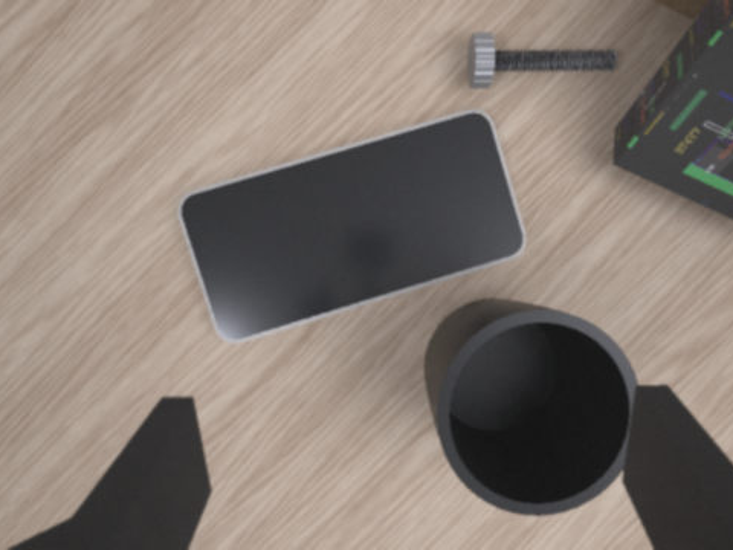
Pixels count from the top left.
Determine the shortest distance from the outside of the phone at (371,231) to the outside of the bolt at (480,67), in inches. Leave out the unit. 0.3
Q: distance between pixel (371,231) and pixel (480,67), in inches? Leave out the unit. 3.4
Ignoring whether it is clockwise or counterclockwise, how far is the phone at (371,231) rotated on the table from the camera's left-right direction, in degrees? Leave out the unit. 17
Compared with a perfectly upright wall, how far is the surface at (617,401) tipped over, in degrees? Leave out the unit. 1
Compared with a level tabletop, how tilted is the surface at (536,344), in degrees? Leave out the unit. 0
